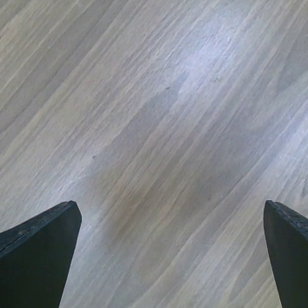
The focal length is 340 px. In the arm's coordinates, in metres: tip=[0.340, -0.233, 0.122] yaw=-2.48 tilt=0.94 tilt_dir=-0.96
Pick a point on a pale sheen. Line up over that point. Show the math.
Pale sheen: at (208, 70)
Where the gripper would land: (166, 199)
Offset right in the image ~ 0.032 m
Offset up in the image ~ 0.097 m
Image right, in the arm's axes = (cos(yaw), sin(yaw)) = (cos(-2.48), sin(-2.48)) = (-0.789, -0.614)
Image up, in the arm's axes = (-sin(yaw), cos(yaw)) = (0.614, -0.789)
Move = offset right * image right + offset up * image up = 0.032 * (-0.789, -0.614) + 0.097 * (0.614, -0.789) = (0.034, -0.096) m
New position = tip + move = (0.340, -0.233) + (0.034, -0.096) = (0.374, -0.329) m
Length of the move = sqrt(0.034**2 + (-0.096)**2) = 0.102 m
Already lined up (within 0.02 m)? 0.102 >= 0.02, so no
